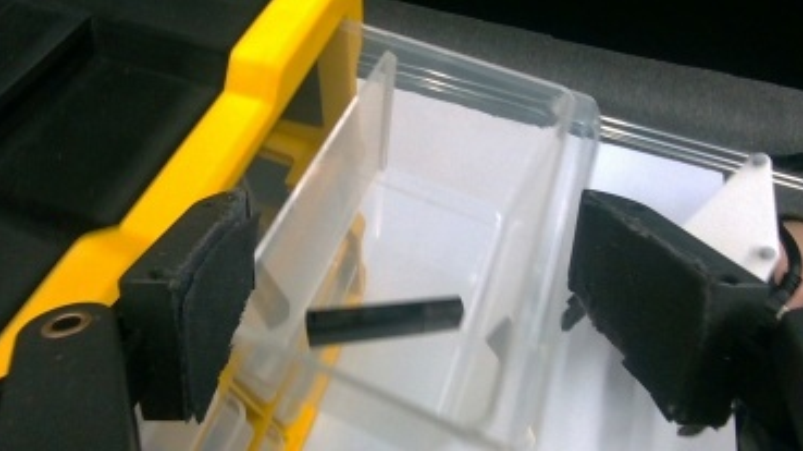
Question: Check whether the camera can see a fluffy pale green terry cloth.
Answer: no

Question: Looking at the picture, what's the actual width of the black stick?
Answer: 0.6 in

